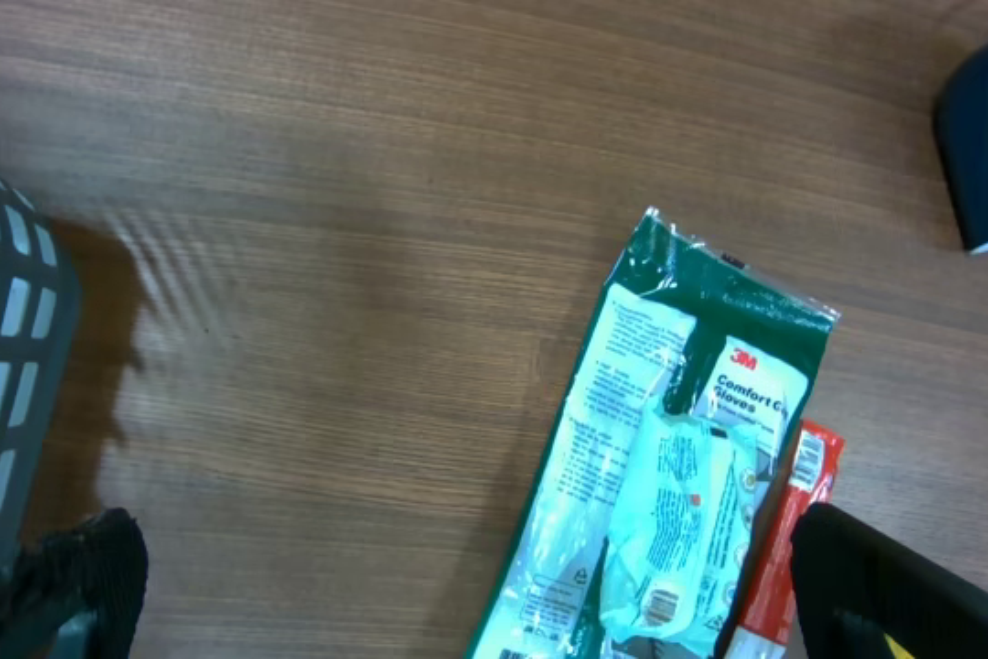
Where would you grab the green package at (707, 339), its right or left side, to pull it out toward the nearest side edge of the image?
Right.
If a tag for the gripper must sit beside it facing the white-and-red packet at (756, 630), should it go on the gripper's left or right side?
Right.
